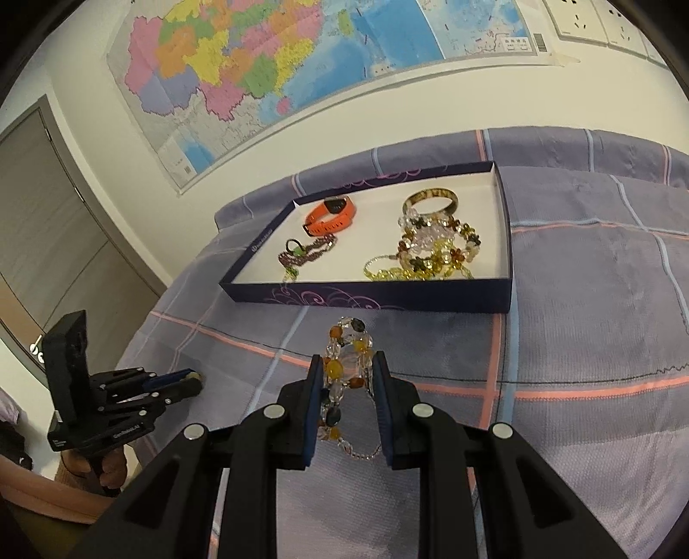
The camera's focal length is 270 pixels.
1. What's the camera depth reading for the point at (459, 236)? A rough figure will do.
The camera is 21 cm from the point at (459, 236).
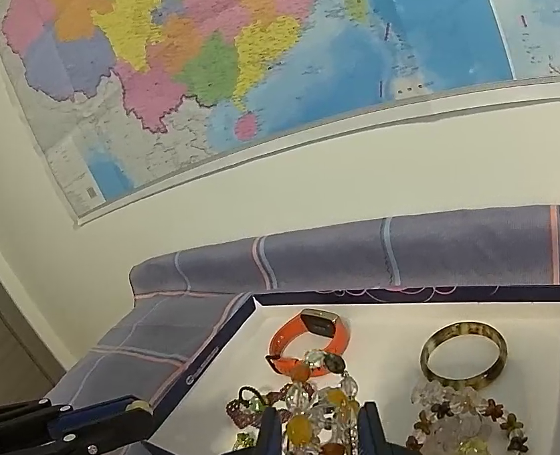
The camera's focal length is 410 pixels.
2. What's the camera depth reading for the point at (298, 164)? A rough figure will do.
The camera is 44 cm from the point at (298, 164).
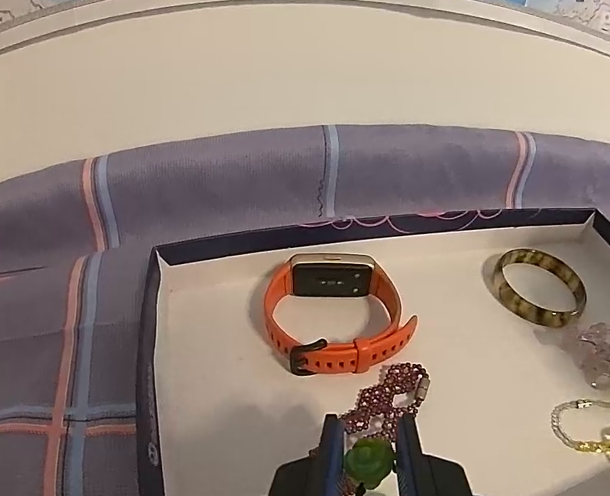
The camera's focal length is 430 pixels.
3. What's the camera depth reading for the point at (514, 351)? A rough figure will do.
The camera is 20 cm from the point at (514, 351).
